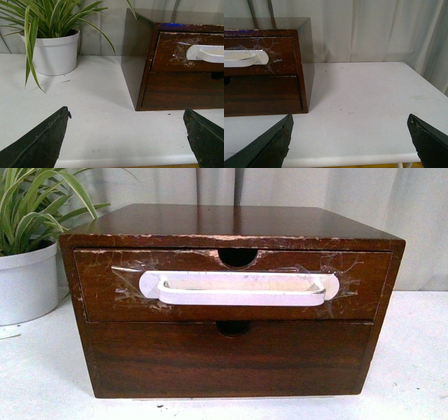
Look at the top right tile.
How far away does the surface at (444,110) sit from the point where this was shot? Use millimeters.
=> Roughly 398 millimeters.
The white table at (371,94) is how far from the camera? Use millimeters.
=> Roughly 466 millimeters.
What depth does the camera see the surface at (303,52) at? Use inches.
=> Roughly 12.3 inches.
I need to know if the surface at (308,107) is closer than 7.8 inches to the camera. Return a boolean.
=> False
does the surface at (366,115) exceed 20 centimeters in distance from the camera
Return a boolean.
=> True
